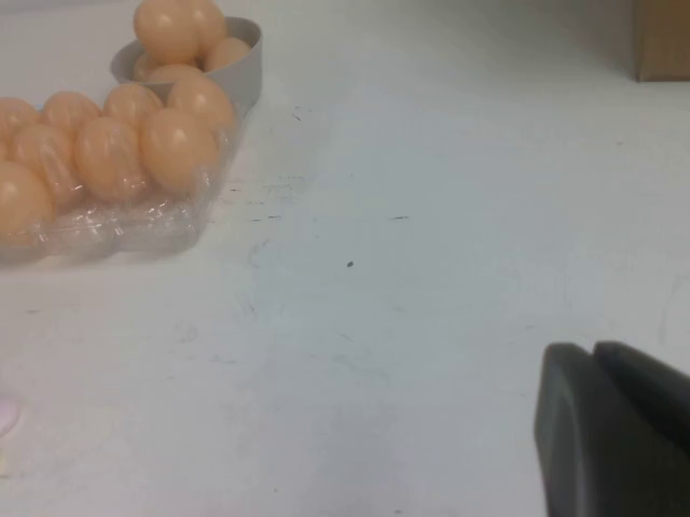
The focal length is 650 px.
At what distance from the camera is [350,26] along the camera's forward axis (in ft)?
1.99

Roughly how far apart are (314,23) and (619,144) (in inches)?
13.55

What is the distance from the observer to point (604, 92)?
0.44m

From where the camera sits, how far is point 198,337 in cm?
33.1

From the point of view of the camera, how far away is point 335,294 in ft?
1.10

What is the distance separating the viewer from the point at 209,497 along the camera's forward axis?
26.1 cm

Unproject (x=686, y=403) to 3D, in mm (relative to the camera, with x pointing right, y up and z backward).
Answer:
(48, -19, -90)

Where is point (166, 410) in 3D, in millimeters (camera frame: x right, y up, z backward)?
(-77, -66, -299)

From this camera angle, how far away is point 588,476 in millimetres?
72

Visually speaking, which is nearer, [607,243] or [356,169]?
[607,243]

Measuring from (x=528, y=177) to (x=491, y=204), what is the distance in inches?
1.26

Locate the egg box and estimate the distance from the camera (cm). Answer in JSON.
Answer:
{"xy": [129, 221], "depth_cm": 39.0}

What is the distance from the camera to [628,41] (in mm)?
482

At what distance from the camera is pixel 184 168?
15.06 inches

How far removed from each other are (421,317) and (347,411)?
0.205 feet

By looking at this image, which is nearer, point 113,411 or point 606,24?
point 113,411

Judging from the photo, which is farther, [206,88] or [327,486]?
[206,88]

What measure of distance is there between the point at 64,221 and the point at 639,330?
31.7 cm
